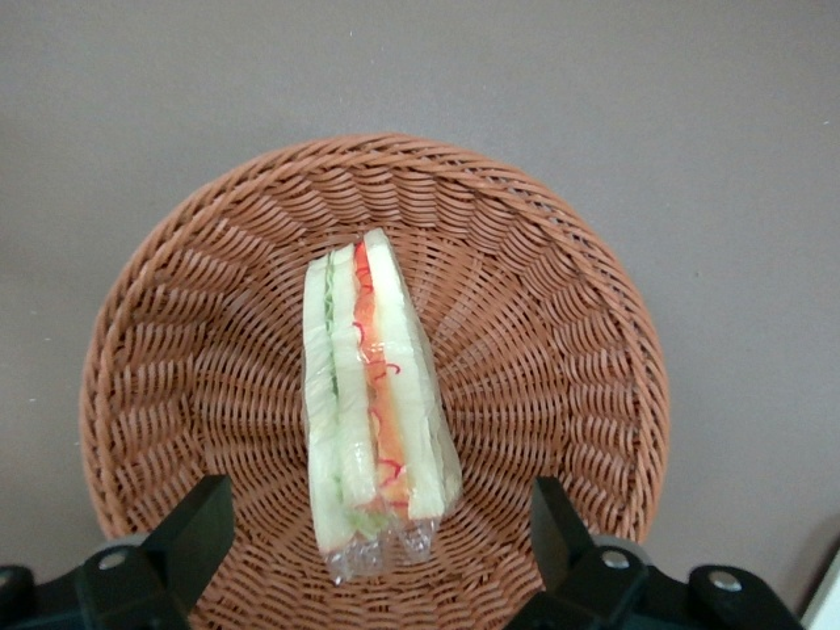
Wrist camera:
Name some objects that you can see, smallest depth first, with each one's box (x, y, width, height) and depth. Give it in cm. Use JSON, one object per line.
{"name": "wrapped sandwich", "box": [303, 230, 159, 353], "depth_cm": 18.9}
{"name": "brown wicker basket", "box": [80, 135, 588, 495], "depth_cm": 29.3}

